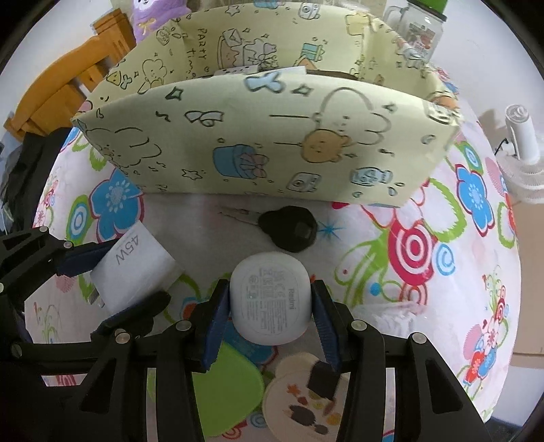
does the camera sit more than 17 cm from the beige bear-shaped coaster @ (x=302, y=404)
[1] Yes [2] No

[2]

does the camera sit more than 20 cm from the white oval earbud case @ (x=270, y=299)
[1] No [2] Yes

[1]

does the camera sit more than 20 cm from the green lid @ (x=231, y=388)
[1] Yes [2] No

[2]

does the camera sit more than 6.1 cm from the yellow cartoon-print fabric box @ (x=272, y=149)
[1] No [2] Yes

[2]

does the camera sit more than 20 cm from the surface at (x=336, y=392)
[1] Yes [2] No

[2]

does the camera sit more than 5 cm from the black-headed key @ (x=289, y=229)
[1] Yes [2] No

[1]

